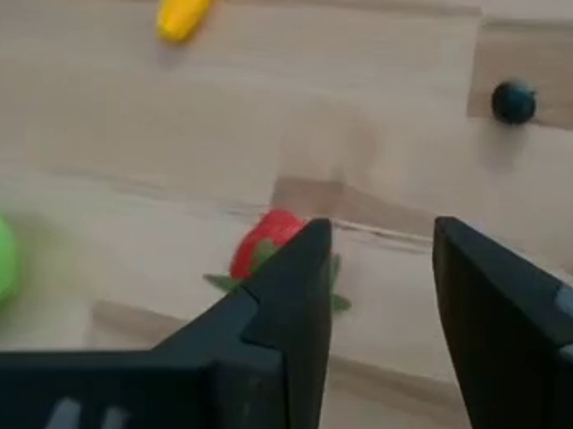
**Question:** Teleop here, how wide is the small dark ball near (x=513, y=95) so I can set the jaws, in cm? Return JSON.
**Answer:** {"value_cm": 1.4}

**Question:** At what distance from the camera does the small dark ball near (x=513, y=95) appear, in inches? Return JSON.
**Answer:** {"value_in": 7.0}

